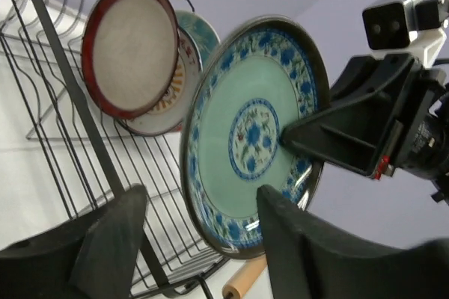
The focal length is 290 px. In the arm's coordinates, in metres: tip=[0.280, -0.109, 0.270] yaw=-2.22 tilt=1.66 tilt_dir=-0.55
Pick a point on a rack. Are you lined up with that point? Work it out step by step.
Rack: at (49, 42)
Where the gripper would land if lowered straight down: (192, 191)
Offset right in the picture ≈ -0.104 m
Offset up in the picture ≈ 0.191 m
Picture right, in the arm's axes = (cos(yaw), sin(yaw)) = (cos(-2.22), sin(-2.22)) = (-0.605, -0.797)
Picture up, in the arm's axes = (-sin(yaw), cos(yaw)) = (0.797, -0.605)
Move = offset right × picture right + offset up × picture up = -0.104 × (-0.605, -0.797) + 0.191 × (0.797, -0.605) = (0.215, -0.033) m
Target = tip + move = (0.280, -0.109) + (0.215, -0.033) = (0.495, -0.142) m
Length of the move = √(0.215² + (-0.033)²) = 0.218 m
Lined up (within 0.02 m)? 0.218 ≥ 0.02, so no
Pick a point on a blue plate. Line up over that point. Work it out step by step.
Blue plate: at (264, 81)
Where the gripper would land if lowered straight down: (192, 191)
Offset right in the picture ≈ 0.013 m
Offset up in the picture ≈ 0.072 m
Picture right, in the arm's axes = (cos(yaw), sin(yaw)) = (cos(-2.22), sin(-2.22)) = (-0.605, -0.797)
Picture up, in the arm's axes = (-sin(yaw), cos(yaw)) = (0.797, -0.605)
Move = offset right × picture right + offset up × picture up = 0.013 × (-0.605, -0.797) + 0.072 × (0.797, -0.605) = (0.050, -0.054) m
Target = tip + move = (0.280, -0.109) + (0.050, -0.054) = (0.330, -0.163) m
Length of the move = √(0.050² + (-0.054)²) = 0.074 m
Lined up before moving (within 0.02 m)? 0.074 ≥ 0.02, so no
